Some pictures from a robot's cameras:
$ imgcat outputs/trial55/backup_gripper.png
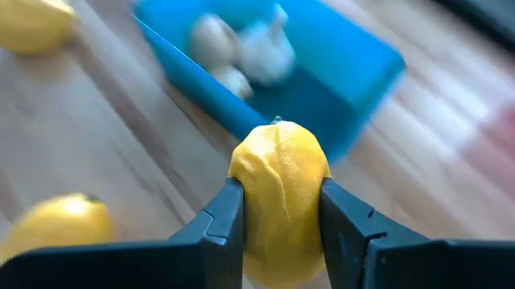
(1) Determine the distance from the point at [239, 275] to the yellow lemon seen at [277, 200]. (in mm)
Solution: About 26 mm.
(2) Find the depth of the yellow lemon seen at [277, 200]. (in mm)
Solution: About 87 mm.
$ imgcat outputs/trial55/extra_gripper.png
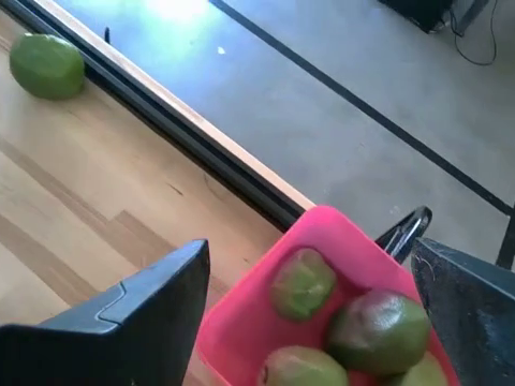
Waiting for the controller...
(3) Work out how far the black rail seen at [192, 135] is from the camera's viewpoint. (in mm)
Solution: About 306 mm.
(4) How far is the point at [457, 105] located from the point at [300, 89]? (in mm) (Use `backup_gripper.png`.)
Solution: About 173 mm.
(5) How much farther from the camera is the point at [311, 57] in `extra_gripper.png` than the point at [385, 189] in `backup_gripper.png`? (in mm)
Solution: 1622 mm.
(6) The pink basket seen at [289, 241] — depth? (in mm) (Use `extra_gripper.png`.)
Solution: About 233 mm.
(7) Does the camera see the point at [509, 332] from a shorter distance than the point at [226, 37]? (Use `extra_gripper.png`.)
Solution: Yes.
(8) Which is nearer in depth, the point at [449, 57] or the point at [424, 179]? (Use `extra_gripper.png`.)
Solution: The point at [424, 179].
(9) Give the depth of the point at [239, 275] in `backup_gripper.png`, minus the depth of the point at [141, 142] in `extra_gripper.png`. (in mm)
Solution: -227 mm.
